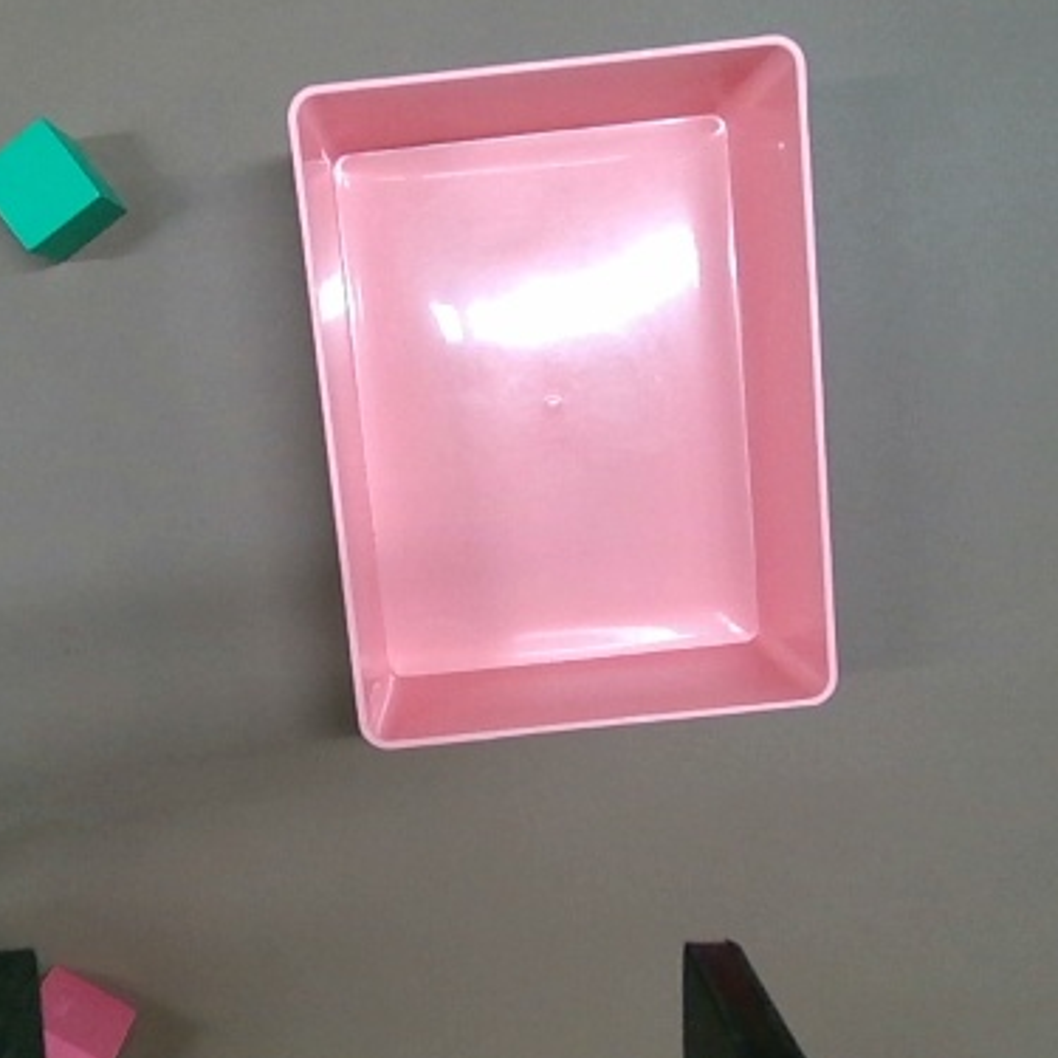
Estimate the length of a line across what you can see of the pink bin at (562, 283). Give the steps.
True size ≈ 32.0 cm
Opposite edges: (543, 64), (614, 724)
Size in the image = √((614 - 543)² + (724 - 64)²) = 664 px
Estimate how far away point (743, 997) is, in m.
0.130
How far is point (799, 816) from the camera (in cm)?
65.7
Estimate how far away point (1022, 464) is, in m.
0.621
